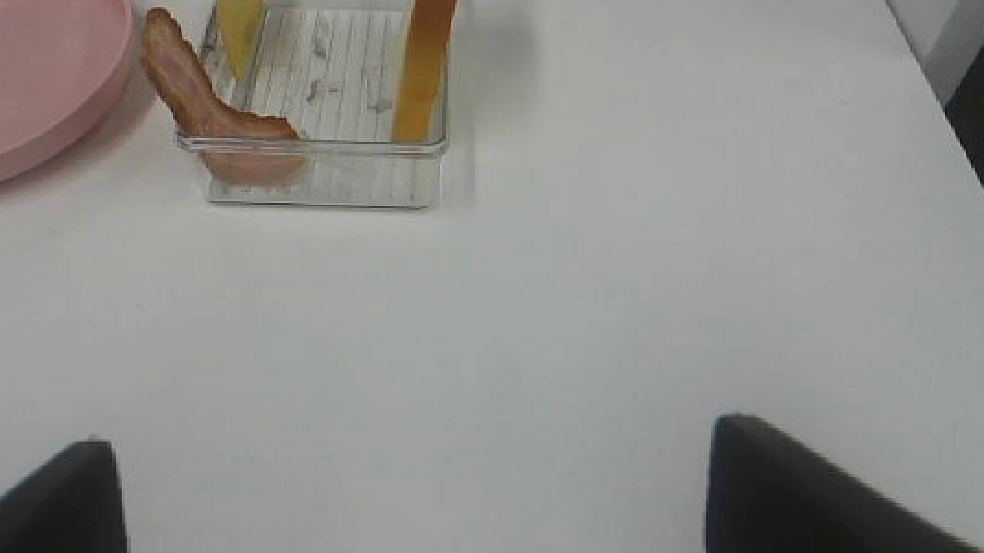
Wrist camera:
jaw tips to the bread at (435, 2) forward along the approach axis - 343 mm
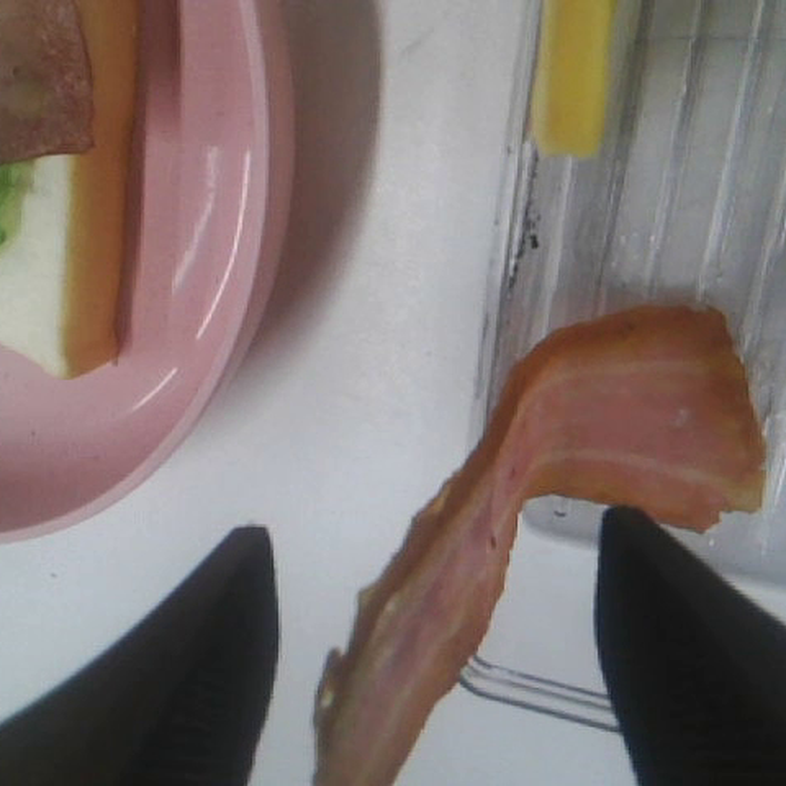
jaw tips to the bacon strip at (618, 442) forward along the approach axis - 53 mm
